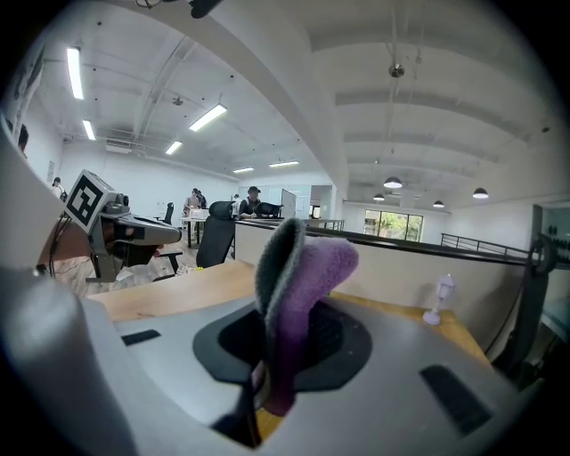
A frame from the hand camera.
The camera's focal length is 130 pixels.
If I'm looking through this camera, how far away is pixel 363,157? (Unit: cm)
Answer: 384.2 cm.
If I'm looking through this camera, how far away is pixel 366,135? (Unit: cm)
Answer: 292.4 cm.
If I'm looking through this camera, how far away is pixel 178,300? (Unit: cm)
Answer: 36.1 cm.
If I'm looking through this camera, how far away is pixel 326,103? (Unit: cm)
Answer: 204.6 cm.
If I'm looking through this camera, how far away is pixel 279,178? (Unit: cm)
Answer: 542.9 cm.
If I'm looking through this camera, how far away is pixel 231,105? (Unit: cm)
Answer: 232.7 cm.
